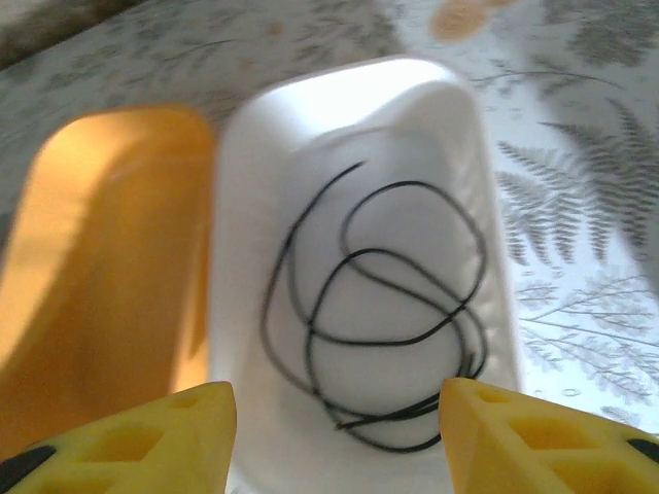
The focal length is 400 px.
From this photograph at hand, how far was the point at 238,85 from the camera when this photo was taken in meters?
0.351

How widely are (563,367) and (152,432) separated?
9.22 inches

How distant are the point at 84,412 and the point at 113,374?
3.8 cm

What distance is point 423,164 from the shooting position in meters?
0.281

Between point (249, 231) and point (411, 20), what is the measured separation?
0.701 feet

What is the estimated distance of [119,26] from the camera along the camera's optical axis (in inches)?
16.40

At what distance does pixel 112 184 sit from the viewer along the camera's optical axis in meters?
0.355

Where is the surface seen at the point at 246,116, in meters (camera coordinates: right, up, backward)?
(-0.055, 0.083, -0.258)

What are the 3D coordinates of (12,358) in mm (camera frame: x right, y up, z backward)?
(-227, -80, -283)

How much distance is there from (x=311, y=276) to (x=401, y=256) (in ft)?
0.210

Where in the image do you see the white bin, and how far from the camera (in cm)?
[237,206], 25.3 cm

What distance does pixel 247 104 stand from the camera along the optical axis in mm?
256

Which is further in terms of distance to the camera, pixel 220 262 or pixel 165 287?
pixel 165 287

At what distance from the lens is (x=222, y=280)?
0.775ft

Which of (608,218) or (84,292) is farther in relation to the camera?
(84,292)

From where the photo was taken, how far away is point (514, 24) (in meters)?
0.292

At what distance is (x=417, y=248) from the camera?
268 mm
